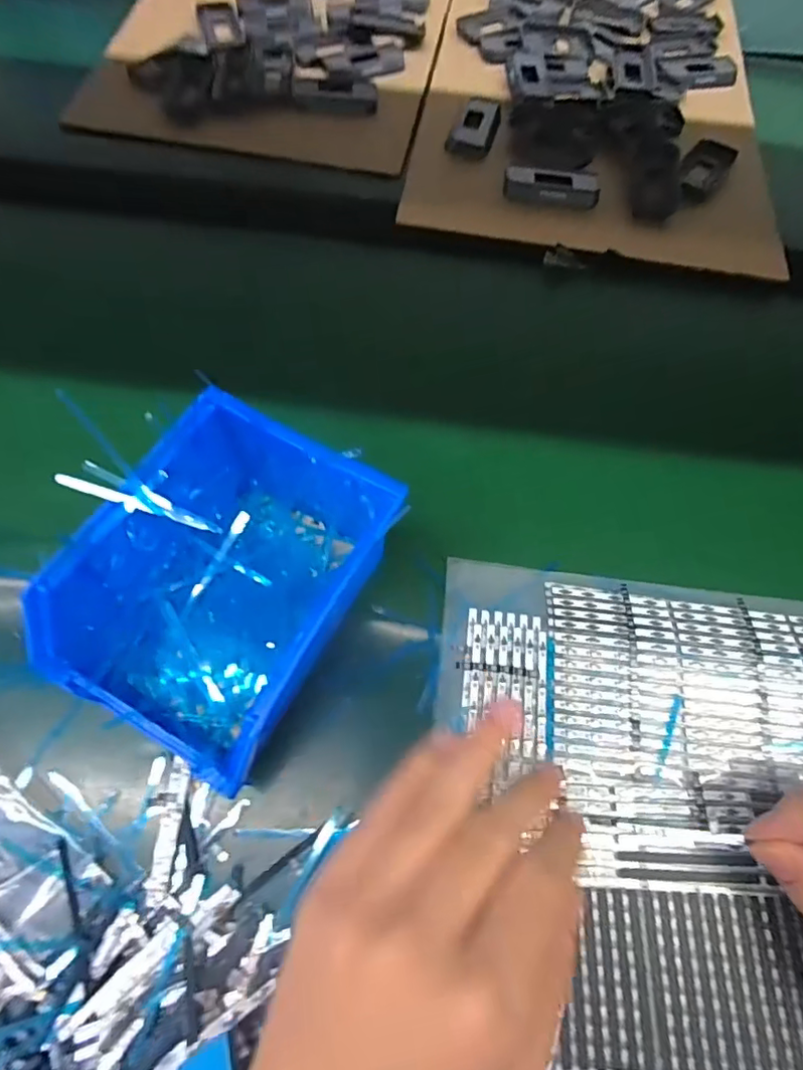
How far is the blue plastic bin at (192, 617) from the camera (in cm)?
25.7
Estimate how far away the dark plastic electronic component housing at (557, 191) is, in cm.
45.1
